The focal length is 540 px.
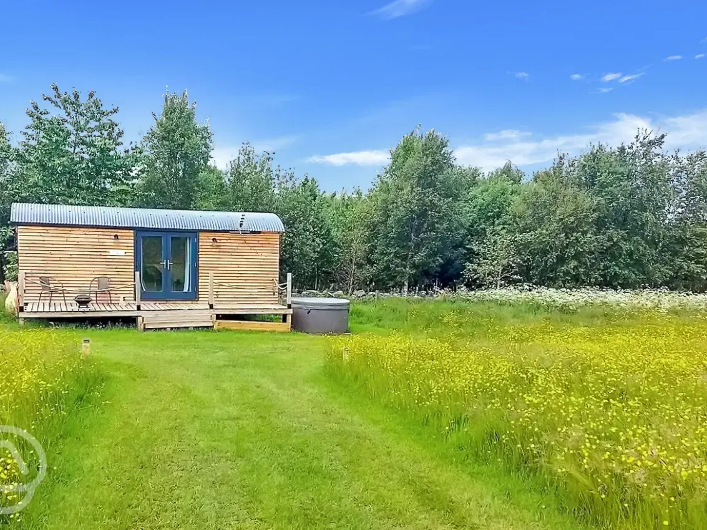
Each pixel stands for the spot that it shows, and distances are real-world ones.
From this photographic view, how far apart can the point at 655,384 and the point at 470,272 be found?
54.6ft

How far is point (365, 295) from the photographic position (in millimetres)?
18945

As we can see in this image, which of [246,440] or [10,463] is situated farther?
[246,440]

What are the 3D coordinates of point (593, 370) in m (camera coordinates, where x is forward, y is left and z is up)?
(5.62, -2.45, -1.07)

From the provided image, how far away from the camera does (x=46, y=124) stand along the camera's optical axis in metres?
18.9

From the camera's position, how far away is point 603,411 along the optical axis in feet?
13.7

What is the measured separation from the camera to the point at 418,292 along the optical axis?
20.9 metres

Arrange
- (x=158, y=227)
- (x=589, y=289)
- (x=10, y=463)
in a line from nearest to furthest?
(x=10, y=463) < (x=158, y=227) < (x=589, y=289)

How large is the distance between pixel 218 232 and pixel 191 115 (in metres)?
9.68

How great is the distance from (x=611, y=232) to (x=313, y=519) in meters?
19.7

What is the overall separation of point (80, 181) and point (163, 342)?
1234 centimetres

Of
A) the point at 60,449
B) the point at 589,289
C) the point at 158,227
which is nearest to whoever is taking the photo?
the point at 60,449

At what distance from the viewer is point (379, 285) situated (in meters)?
22.7

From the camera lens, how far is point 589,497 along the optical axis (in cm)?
328

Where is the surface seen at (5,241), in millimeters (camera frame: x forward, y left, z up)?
(19211, 12562, 847)

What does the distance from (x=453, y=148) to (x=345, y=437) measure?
61.0 feet

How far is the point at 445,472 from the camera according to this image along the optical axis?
394cm

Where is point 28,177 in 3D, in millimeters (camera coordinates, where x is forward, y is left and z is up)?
(18992, 11601, 3129)

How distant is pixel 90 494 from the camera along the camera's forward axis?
340 cm

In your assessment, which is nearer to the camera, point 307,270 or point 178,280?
point 178,280

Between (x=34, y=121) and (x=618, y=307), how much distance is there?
19.9m

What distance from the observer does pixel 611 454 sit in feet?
11.1

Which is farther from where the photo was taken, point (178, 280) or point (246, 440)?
point (178, 280)
